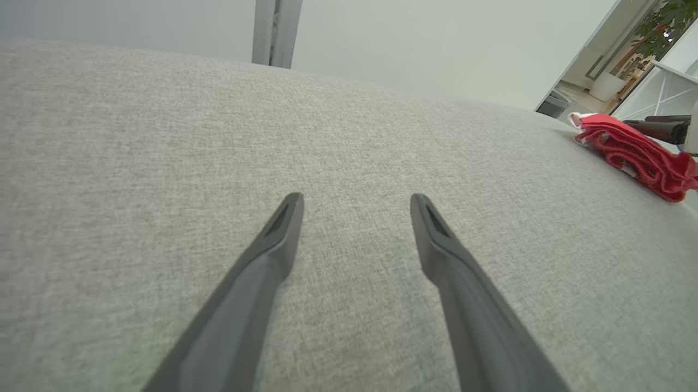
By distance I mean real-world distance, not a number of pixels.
range the point at (118, 318) to the point at (120, 175) - 6 cm
lens-to-point at (577, 79) distance - 346 cm
the point at (512, 238) distance from viewpoint - 14 cm
